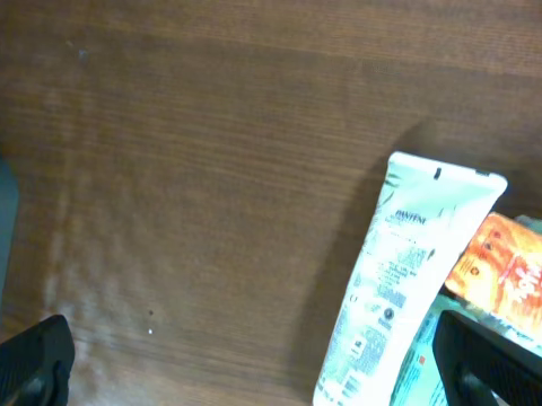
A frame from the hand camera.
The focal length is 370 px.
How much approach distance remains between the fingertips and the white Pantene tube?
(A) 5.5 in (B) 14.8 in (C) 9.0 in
(A)
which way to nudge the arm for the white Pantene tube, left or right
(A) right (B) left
(A)
